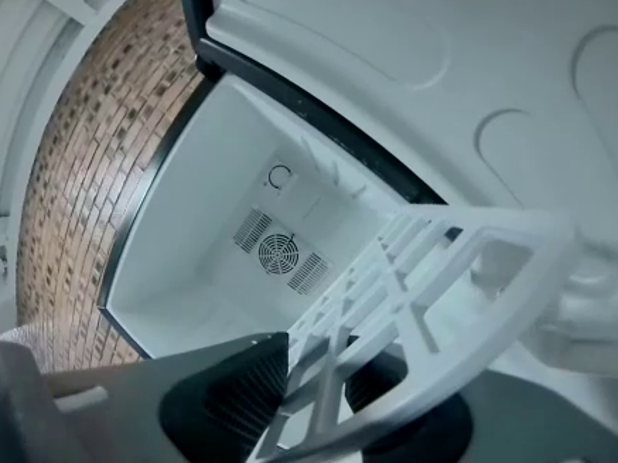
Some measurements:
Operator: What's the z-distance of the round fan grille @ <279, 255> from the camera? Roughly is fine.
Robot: 16 inches
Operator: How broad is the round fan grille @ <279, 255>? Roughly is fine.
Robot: 3 inches
